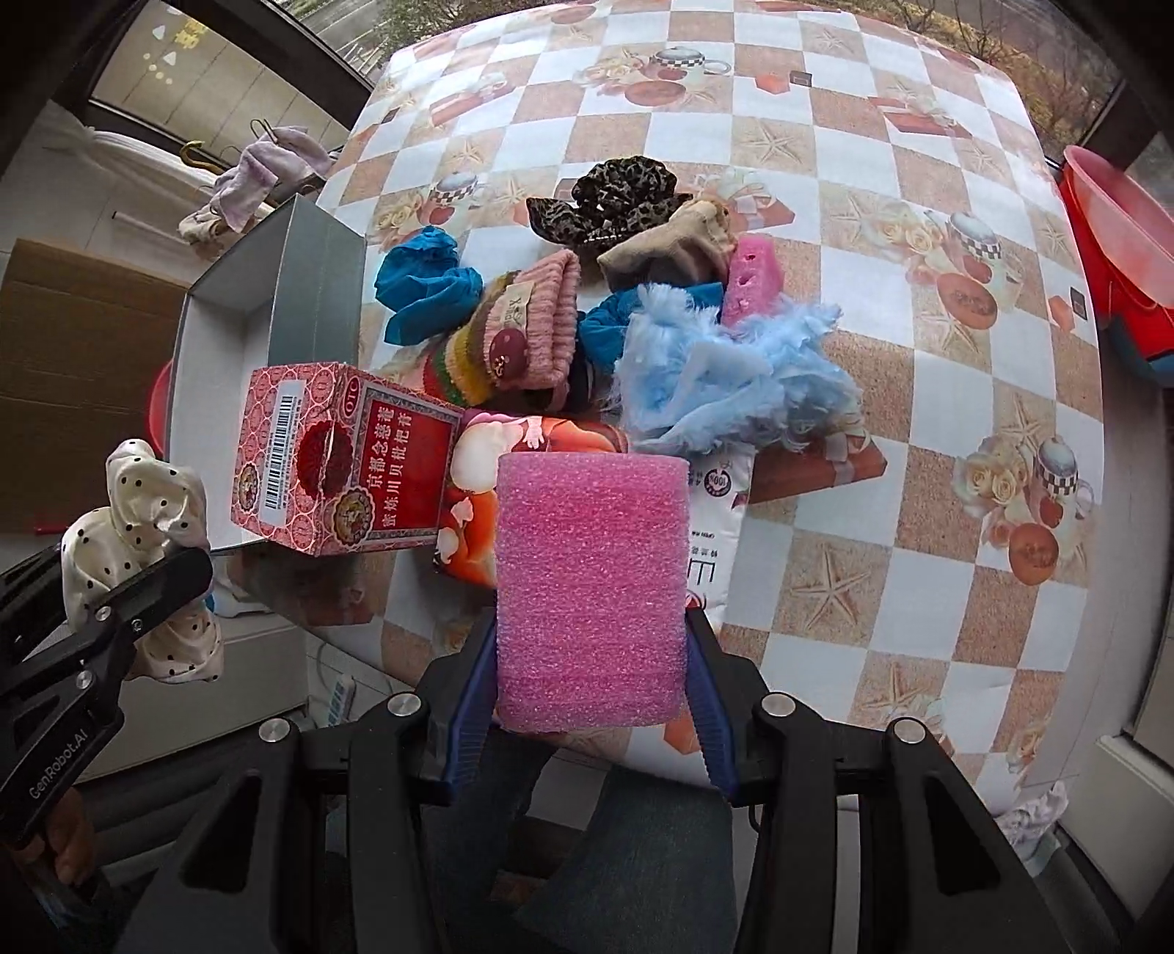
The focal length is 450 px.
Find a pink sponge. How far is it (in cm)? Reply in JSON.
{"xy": [593, 531], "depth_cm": 10.4}
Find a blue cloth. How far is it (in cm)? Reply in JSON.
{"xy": [434, 296], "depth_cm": 25.0}
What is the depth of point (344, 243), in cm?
31.1
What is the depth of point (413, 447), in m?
0.203
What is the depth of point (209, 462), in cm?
34.2
